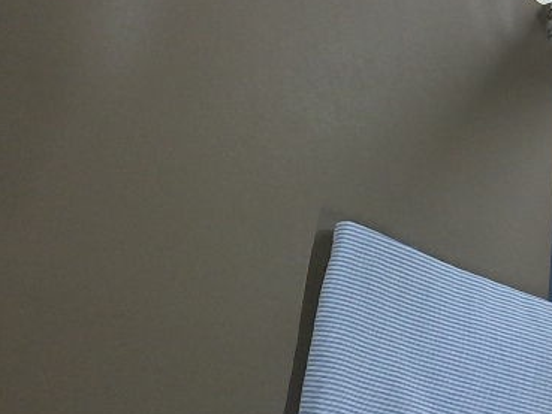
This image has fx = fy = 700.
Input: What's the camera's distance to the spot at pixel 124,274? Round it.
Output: 0.33 m.
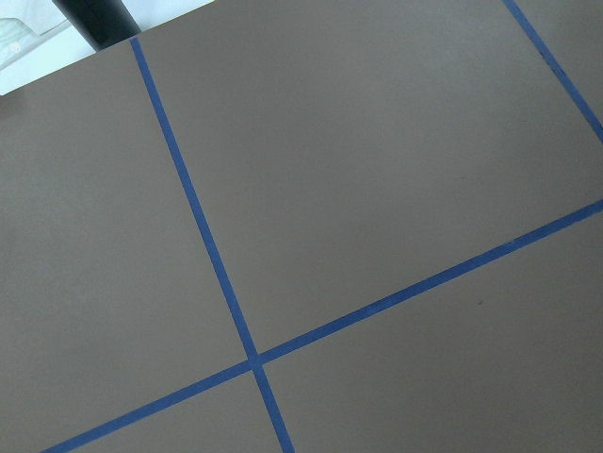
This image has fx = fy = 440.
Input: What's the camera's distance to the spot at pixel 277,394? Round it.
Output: 0.40 m.
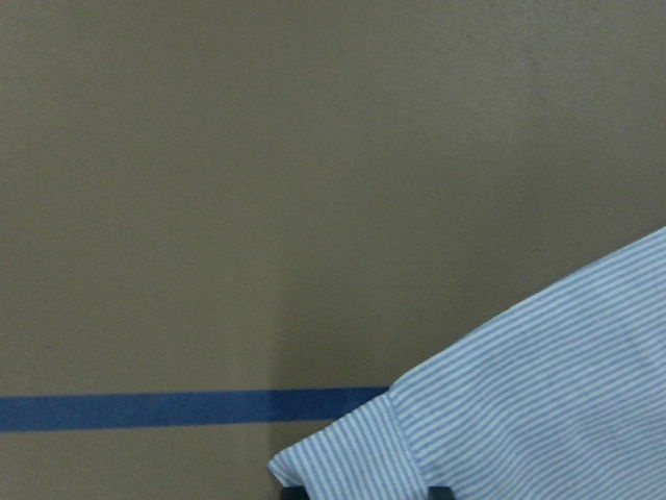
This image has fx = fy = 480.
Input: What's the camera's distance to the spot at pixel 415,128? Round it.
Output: 0.17 m.
